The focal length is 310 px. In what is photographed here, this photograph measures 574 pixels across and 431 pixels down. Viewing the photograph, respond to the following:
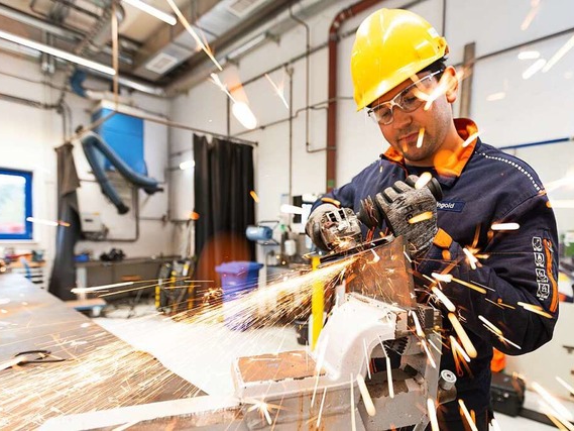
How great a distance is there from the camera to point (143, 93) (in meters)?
7.42

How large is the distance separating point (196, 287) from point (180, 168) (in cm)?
327

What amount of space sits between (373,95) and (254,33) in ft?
16.4

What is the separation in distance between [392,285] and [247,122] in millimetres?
5574

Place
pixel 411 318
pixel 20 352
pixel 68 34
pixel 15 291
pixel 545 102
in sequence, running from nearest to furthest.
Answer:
1. pixel 411 318
2. pixel 20 352
3. pixel 15 291
4. pixel 545 102
5. pixel 68 34

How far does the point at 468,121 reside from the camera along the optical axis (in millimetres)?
1314

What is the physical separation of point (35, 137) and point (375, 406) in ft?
23.6

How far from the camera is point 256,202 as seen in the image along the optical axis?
5.85 meters

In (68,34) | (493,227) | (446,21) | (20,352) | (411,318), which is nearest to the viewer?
(411,318)

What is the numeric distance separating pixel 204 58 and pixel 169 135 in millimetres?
2387

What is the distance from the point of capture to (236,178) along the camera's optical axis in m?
5.65

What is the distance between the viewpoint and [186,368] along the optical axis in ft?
10.0

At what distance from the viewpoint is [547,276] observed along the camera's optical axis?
0.91 meters

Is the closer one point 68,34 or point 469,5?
point 469,5

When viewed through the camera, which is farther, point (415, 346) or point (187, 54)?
point (187, 54)

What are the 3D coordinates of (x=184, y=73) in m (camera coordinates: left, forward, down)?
(2.32, 6.86, -3.19)

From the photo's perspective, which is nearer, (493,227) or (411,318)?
(411,318)

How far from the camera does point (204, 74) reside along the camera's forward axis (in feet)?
21.2

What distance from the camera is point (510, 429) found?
2.46 metres

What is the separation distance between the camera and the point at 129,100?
22.8ft

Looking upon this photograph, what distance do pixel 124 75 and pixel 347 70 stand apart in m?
5.08

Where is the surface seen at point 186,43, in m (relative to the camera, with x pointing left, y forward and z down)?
(1.85, 5.58, -3.13)

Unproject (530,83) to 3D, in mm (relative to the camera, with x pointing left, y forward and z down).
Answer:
(-2261, 2966, -1233)
